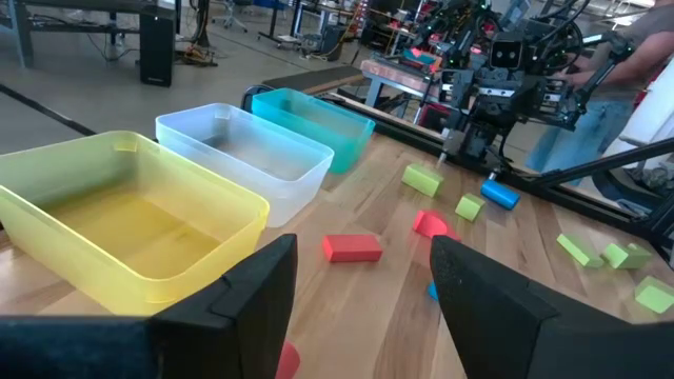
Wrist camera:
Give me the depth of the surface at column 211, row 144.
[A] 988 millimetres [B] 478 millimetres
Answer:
[B]
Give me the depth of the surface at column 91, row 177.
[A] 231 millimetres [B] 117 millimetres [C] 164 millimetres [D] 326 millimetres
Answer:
[D]
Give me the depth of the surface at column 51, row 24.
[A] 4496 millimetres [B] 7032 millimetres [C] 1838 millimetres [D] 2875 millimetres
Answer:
[D]
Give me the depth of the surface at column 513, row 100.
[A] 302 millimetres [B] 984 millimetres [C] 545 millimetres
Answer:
[C]
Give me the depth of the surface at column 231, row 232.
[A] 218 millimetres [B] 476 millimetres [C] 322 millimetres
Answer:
[C]
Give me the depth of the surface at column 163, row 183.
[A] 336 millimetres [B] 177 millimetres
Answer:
[A]
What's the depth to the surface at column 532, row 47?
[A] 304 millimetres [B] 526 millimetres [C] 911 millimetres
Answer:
[B]
